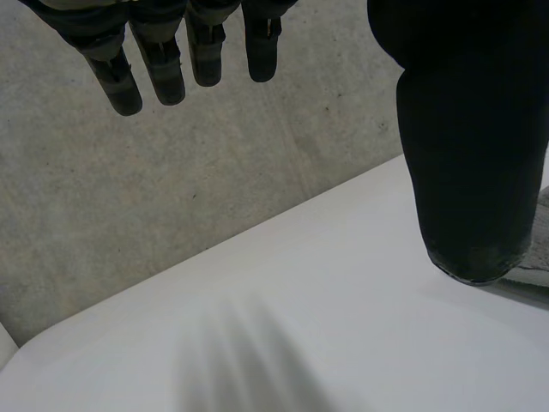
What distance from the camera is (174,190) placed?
0.599 metres

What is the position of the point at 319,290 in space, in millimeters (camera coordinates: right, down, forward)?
(44, 82, 339)

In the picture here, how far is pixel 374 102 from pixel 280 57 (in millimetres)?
221

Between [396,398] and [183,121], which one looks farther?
[183,121]

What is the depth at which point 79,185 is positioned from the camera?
54.8cm

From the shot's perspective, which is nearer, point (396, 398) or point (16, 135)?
point (396, 398)

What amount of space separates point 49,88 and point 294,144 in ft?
1.376

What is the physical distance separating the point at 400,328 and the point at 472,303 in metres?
0.055

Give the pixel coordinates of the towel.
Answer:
(538, 249)

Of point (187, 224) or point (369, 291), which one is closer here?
point (369, 291)

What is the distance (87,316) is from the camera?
533 mm

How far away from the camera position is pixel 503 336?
8.25 inches

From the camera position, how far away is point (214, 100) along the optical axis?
0.602 m

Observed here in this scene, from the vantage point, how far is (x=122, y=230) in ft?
1.895

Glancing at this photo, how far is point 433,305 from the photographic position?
0.849 feet

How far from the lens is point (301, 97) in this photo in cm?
65.5

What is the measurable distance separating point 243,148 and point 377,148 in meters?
0.297

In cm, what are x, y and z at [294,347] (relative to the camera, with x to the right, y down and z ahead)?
(1.6, 11.2, 27.3)
